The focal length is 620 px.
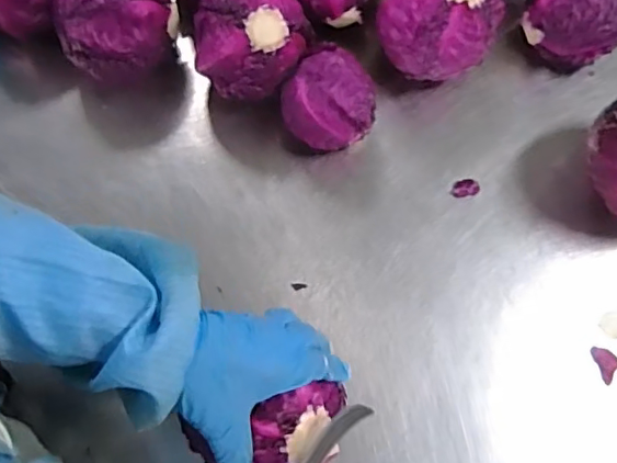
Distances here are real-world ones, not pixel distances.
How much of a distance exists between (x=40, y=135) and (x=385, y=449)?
466mm

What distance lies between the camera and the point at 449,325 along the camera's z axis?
23.36 inches

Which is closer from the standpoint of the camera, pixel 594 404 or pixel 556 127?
pixel 594 404

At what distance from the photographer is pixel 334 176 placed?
2.123 ft

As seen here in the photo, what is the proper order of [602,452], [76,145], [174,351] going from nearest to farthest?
[174,351] → [602,452] → [76,145]

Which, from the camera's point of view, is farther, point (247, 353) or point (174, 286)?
point (247, 353)

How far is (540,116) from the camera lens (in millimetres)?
669

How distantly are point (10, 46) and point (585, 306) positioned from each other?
2.195 ft

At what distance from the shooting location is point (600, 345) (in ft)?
1.947

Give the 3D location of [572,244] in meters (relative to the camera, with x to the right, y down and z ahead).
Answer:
(0.265, 0.012, 0.628)

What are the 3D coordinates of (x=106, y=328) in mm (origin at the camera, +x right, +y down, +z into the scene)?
(-124, 59, 378)

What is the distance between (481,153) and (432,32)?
13.8 cm

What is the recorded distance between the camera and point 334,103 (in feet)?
1.904

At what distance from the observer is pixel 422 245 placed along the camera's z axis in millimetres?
621

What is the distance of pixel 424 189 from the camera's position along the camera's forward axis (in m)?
0.642

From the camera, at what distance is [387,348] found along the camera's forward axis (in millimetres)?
588

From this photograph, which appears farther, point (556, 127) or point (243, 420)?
point (556, 127)

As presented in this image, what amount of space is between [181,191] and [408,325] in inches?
10.17

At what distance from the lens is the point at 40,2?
2.041ft

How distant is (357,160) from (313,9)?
0.163 meters

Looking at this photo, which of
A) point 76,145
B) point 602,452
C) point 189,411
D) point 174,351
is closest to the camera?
point 174,351

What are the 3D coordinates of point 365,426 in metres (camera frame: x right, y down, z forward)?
(0.052, 0.177, 0.570)

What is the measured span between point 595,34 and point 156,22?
43.8 centimetres
